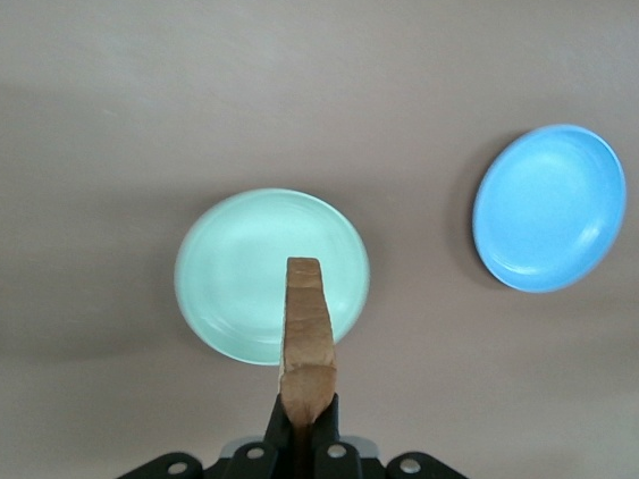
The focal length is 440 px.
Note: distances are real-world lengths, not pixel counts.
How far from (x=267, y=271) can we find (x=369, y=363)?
18.1cm

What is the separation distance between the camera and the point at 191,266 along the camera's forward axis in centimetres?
46.0

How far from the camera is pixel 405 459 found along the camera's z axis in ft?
0.356

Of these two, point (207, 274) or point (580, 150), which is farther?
point (580, 150)

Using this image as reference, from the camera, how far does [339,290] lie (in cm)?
50.4

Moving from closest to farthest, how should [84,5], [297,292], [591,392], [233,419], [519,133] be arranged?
[297,292], [84,5], [519,133], [233,419], [591,392]

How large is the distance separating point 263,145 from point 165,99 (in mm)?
103

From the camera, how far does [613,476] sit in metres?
0.690

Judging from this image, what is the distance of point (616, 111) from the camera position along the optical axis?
51.6cm

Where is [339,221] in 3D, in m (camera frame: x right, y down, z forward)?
(0.022, -0.019, 0.471)

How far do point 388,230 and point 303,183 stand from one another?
0.372ft

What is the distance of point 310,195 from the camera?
1.471ft

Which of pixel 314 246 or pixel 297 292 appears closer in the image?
pixel 297 292

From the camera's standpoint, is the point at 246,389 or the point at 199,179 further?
the point at 246,389

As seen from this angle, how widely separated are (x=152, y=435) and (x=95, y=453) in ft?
0.218

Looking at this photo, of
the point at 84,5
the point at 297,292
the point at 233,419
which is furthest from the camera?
the point at 233,419

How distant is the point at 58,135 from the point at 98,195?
0.064 meters

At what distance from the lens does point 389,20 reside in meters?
0.447

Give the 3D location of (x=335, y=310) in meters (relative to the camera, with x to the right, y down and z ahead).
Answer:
(0.019, 0.082, 0.508)

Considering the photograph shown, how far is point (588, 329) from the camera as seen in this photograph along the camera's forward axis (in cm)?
59.9

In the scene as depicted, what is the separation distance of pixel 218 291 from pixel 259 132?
175 millimetres

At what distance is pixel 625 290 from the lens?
0.592m

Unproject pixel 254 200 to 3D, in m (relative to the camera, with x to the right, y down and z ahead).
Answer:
(-0.066, -0.040, 0.455)
